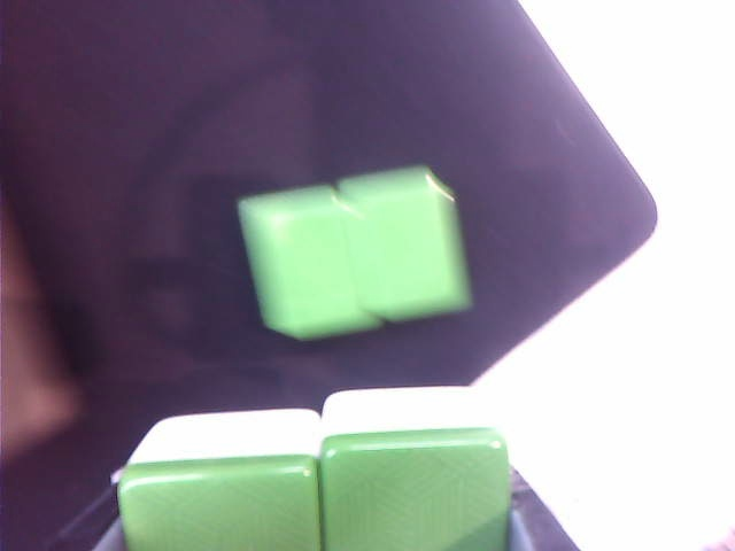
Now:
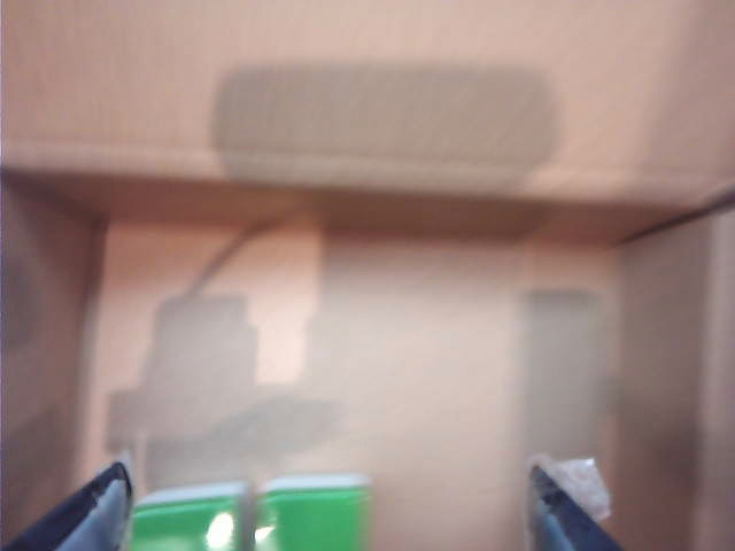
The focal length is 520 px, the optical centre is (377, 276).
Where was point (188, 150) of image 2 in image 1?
out of view
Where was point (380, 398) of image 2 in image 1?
out of view
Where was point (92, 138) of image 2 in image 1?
out of view
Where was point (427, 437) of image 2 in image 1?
out of view
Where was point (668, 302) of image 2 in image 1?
out of view
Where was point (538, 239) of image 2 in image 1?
out of view
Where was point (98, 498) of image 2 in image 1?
on the gripper
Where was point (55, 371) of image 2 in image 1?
out of view
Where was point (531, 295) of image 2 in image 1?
out of view
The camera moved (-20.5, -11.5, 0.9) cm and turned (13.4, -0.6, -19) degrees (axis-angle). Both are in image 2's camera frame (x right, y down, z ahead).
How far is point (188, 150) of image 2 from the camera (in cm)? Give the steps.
Same point in image 1: out of view, so can't triangulate
Depth ≈ 12.6 cm
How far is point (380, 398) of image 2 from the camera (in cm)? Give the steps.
Same point in image 1: out of view, so can't triangulate
Depth ≈ 18.4 cm
